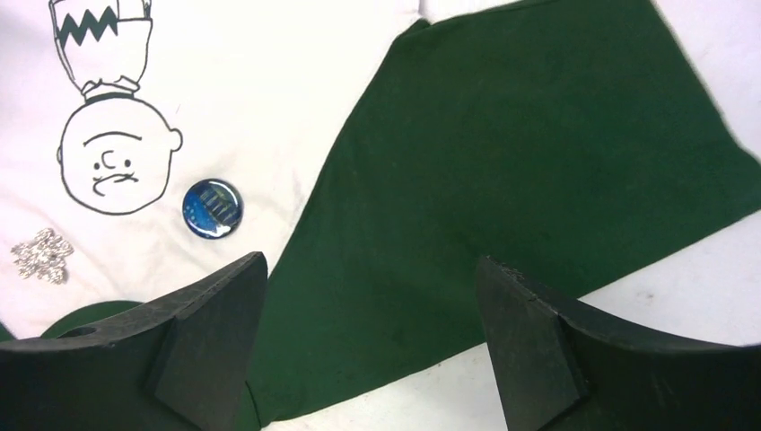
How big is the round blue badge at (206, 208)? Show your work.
Real size ≈ 4.5 cm
Edges: (182, 208), (242, 208)
Apparent size = 242 - 182 = 60 px
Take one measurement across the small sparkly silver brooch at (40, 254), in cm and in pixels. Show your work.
Real size ≈ 3.9 cm
Edges: (37, 276), (46, 228)
Apparent size = √((46 - 37)² + (276 - 228)²) = 49 px
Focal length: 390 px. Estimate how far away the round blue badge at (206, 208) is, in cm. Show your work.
Depth = focal length · real size / apparent size = 390 · 4.5 / 60 = 29.2 cm
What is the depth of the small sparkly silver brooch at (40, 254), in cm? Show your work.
Depth = focal length · real size / apparent size = 390 · 3.9 / 49 = 31.0 cm
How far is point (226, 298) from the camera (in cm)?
10.7
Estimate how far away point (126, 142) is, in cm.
29.0
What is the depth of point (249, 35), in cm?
27.5
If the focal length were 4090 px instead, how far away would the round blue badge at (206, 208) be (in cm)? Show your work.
Depth = focal length · real size / apparent size = 4090 · 4.5 / 60 = 306.8 cm
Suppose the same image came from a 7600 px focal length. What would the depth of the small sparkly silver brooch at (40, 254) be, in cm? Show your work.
Depth = focal length · real size / apparent size = 7600 · 3.9 / 49 = 604.9 cm
